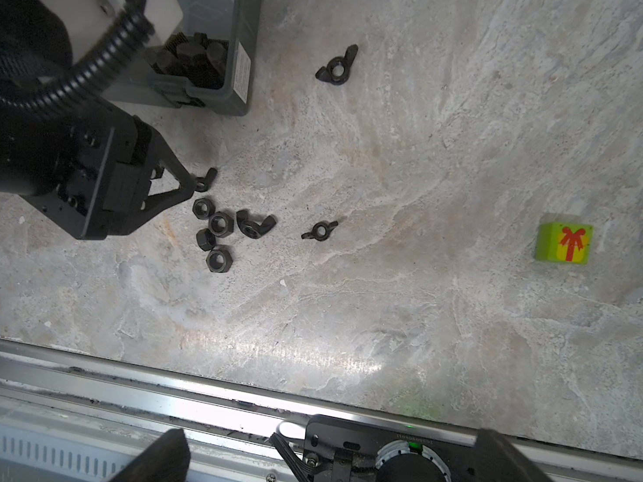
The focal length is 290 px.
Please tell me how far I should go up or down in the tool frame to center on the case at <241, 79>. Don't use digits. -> Up one hundred fifteen millimetres
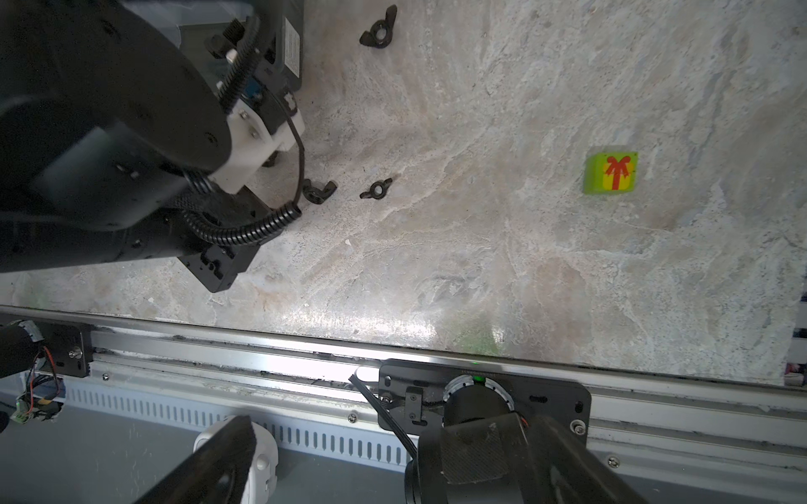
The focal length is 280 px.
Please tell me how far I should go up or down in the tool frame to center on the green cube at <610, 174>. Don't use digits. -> Up forty-eight millimetres
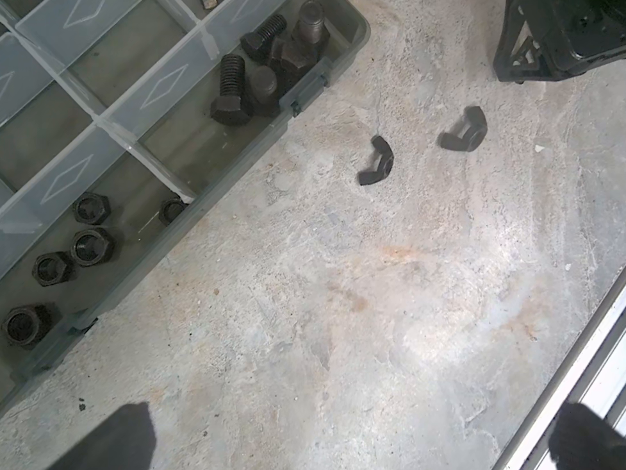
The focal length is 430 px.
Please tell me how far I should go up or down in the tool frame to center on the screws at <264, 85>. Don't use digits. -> Up sixteen millimetres
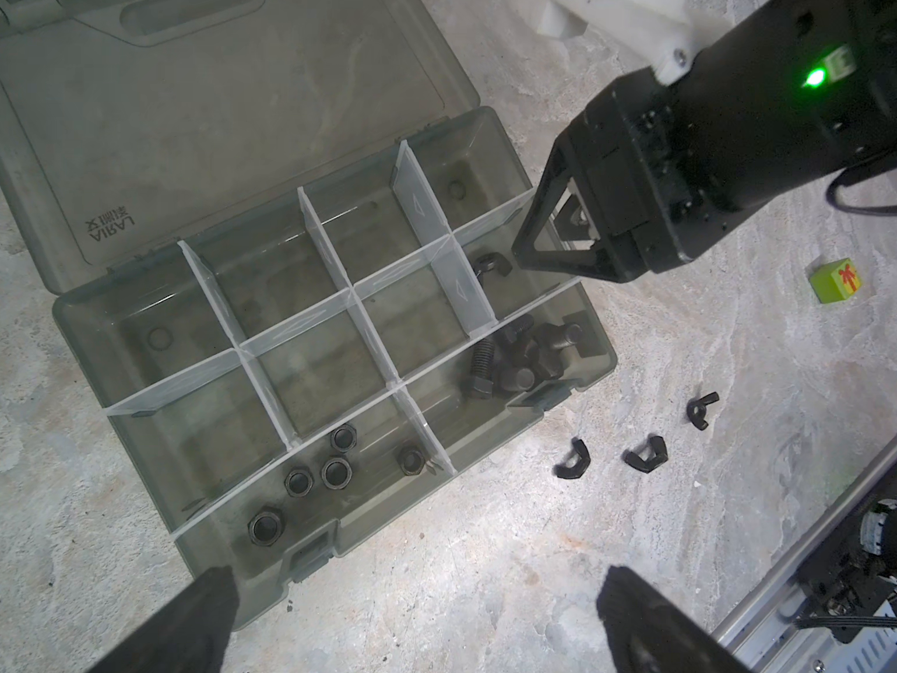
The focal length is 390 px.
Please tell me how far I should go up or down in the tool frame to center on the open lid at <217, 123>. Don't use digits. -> Up one hundred one millimetres
